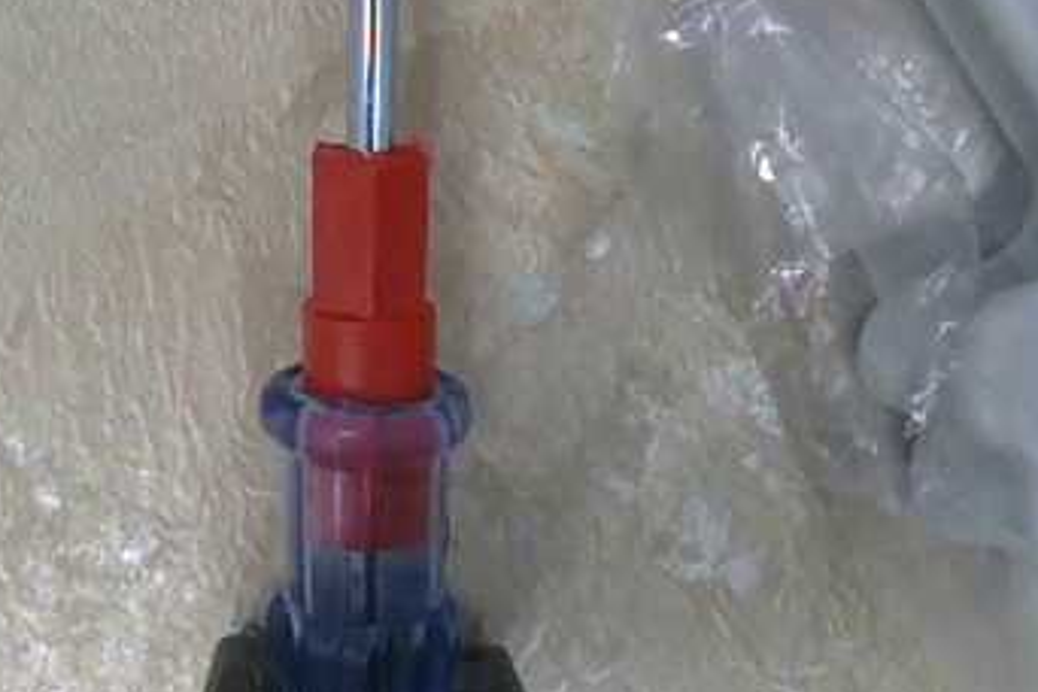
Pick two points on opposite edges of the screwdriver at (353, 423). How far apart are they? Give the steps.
Real span ~ 2.0 cm
Edge pixels: (265, 423), (468, 423)
Span in pixels = 468 - 265 = 203 px
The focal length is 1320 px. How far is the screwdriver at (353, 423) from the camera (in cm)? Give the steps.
Depth = focal length * real span / span in pixels = 1320 * 2.0 / 203 = 13.0 cm
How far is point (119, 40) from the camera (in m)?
0.125
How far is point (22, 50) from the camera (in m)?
0.125
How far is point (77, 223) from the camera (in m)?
0.132
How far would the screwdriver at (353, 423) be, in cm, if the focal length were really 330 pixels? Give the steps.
Depth = focal length * real span / span in pixels = 330 * 2.0 / 203 = 3.3 cm
